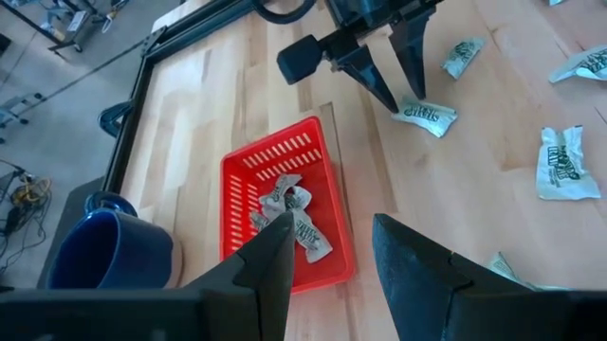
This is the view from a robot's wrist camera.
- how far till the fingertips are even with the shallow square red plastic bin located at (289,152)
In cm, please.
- 20.6 centimeters
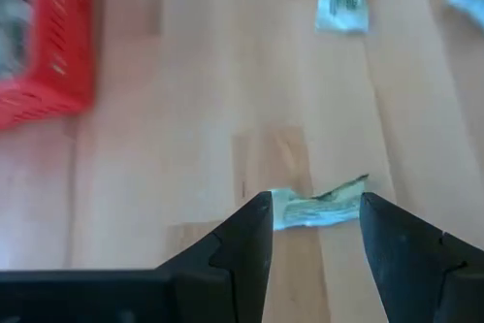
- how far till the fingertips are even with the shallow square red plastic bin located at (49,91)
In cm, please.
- 6.5 centimeters
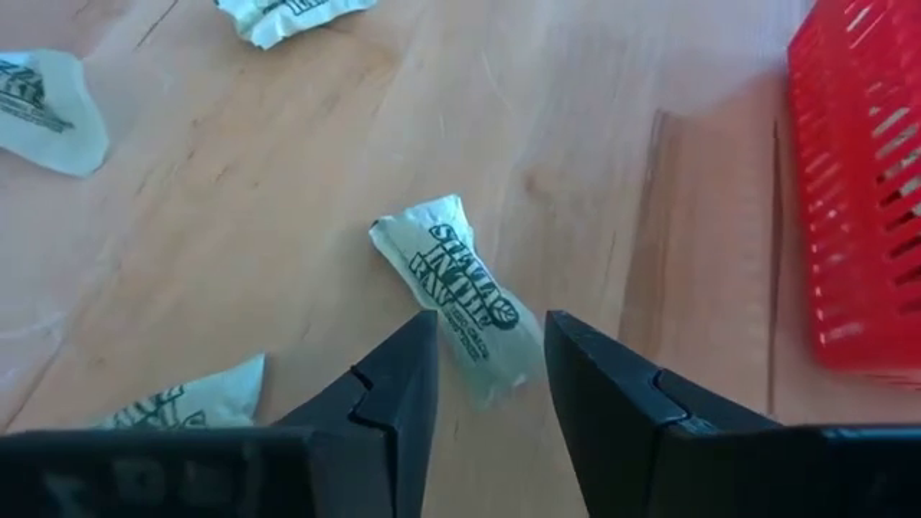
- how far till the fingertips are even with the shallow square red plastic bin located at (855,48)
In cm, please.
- 5.1 centimeters
